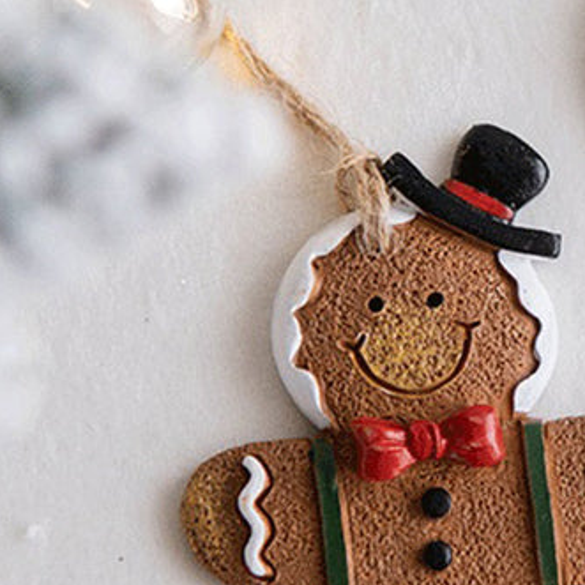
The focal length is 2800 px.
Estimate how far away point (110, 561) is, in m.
0.370
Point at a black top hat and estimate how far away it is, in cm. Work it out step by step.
Position in the image: (481, 189)
Endpoints: (387, 161), (557, 239)
Apparent size = √((557 - 387)² + (239 - 161)²) = 187 px
Real size ≈ 2.5 cm
Depth = focal length × real size / apparent size = 2800 × 2.5 / 187 = 37.4 cm
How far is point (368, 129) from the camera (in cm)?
38.6
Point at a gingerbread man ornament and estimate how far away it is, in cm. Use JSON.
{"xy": [444, 548], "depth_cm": 36.6}
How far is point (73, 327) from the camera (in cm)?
37.7
